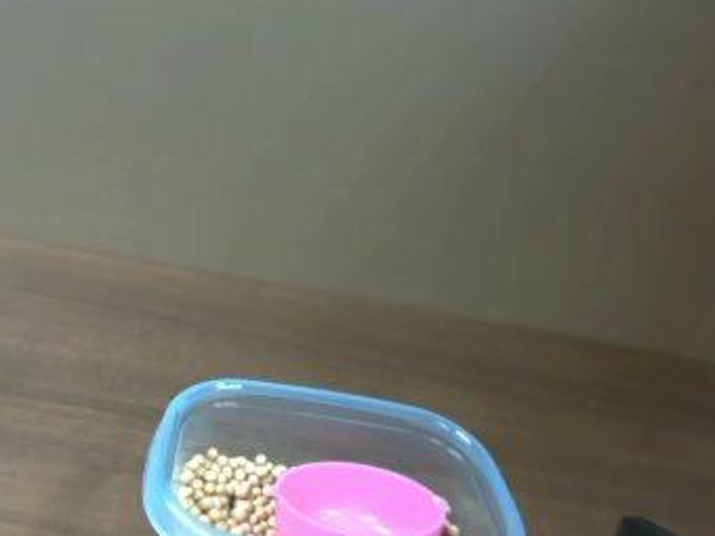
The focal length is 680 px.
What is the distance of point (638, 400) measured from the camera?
2.004 feet

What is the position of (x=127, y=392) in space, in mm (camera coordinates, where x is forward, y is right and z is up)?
(425, -149, -80)

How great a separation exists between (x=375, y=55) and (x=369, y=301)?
22.3 centimetres

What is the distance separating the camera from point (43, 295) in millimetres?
506

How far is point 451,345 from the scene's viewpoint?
616 millimetres

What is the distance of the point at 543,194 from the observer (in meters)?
0.645

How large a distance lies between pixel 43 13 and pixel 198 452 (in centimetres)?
39.2

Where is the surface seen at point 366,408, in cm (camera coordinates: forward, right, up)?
(35.1, 0.4, -7.3)

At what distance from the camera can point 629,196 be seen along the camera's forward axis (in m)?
0.659

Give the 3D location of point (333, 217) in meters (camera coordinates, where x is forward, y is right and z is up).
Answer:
(0.624, -0.024, 0.045)

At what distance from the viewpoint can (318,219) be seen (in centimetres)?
62.3

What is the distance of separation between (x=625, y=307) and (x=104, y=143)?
1.708 feet

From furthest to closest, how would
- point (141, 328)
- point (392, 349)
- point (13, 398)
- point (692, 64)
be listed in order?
point (692, 64)
point (392, 349)
point (141, 328)
point (13, 398)

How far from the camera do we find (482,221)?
25.50 inches

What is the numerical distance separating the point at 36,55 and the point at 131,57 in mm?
76

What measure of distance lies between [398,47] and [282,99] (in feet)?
0.340

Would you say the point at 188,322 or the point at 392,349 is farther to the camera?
the point at 392,349

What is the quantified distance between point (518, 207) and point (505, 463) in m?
0.263

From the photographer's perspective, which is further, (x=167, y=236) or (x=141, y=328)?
(x=167, y=236)

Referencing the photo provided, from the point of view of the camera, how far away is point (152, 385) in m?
0.438

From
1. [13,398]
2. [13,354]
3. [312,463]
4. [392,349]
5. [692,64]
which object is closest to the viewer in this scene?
[312,463]

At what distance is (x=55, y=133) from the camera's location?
0.558 m

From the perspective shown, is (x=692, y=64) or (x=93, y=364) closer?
(x=93, y=364)
